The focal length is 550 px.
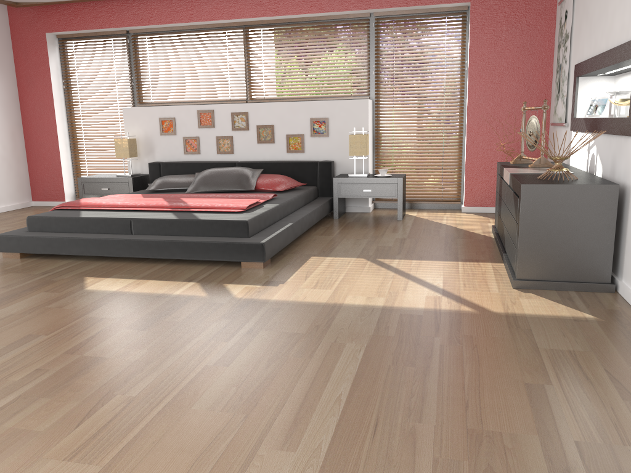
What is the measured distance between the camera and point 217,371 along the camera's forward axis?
220 centimetres

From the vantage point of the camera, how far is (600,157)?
11.7 feet

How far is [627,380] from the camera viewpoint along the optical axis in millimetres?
2045

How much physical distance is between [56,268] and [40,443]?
242 cm

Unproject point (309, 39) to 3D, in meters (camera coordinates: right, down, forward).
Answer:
(-0.07, -2.17, 6.02)

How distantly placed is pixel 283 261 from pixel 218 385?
1892 mm

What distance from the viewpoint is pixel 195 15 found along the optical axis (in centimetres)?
607

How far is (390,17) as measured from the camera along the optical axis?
5.77 metres

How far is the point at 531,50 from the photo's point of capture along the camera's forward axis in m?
5.35

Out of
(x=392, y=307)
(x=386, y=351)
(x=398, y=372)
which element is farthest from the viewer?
(x=392, y=307)

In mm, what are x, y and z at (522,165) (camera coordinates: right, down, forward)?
(1606, -546, 4232)

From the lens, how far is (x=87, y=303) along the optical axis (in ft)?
10.2

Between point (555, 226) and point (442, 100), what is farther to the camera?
point (442, 100)

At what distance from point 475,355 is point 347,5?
4457 millimetres

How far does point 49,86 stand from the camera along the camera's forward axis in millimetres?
6680

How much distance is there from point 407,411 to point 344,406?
22cm

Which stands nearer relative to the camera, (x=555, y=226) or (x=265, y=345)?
(x=265, y=345)

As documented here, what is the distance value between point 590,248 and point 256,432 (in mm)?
2229

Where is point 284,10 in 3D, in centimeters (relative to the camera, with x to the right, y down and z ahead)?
(-33, -241, 583)

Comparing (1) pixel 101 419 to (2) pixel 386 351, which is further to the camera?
(2) pixel 386 351

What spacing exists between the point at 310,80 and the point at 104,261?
3.19 m

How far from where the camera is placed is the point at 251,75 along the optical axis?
626 cm

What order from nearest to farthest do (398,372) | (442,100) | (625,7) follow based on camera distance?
(398,372) < (625,7) < (442,100)
